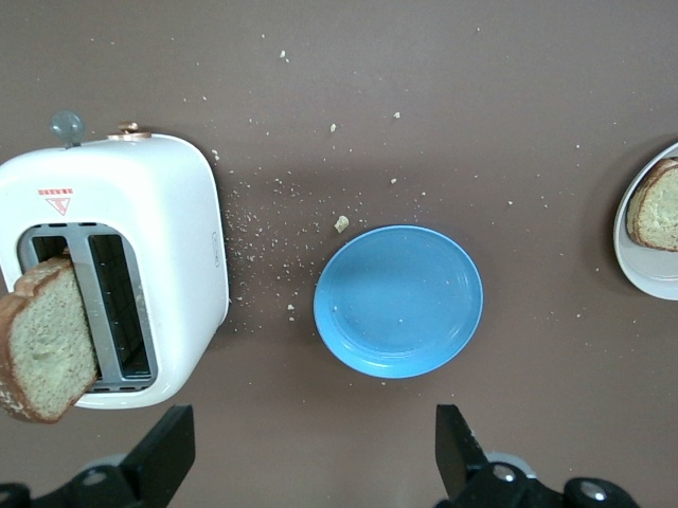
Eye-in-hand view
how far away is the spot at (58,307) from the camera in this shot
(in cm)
Measured from the camera, the spot at (58,307) is 30 cm away.
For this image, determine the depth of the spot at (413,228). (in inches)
The depth of the spot at (413,228) is 18 in.
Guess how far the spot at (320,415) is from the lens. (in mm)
The distance between the lens and the spot at (320,415) is 558 mm.
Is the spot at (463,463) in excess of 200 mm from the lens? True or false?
False.
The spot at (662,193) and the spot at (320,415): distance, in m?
The spot at (662,193) and the spot at (320,415) sit about 0.48 m from each other.
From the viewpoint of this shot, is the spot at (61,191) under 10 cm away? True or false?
False.
